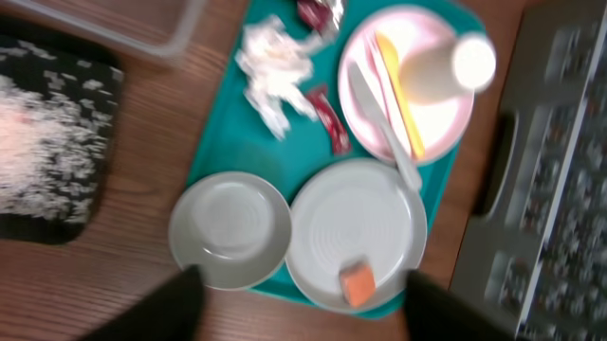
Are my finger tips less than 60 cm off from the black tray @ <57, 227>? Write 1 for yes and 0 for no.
1
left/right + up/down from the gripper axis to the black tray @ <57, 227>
left 25.0 cm and down 11.5 cm
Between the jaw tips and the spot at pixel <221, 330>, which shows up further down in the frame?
the spot at pixel <221, 330>
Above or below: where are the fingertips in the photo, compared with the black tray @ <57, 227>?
below
